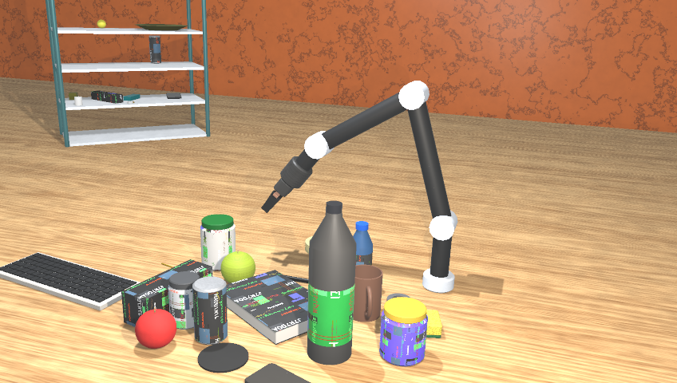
depth of the bottle at (331, 289): 1.08 m
the keyboard at (67, 280) camera depth: 1.39 m
nearest to cam (the jar at (216, 239)|the point at (247, 318)): the point at (247, 318)
closest between the point at (461, 215) and the point at (190, 327): the point at (190, 327)
the point at (341, 300) depth from viewpoint: 1.10 m
the point at (655, 344) distance from viewpoint: 1.24 m
viewer distance to the point at (166, 283): 1.27 m
camera depth of the point at (359, 257): 1.38 m
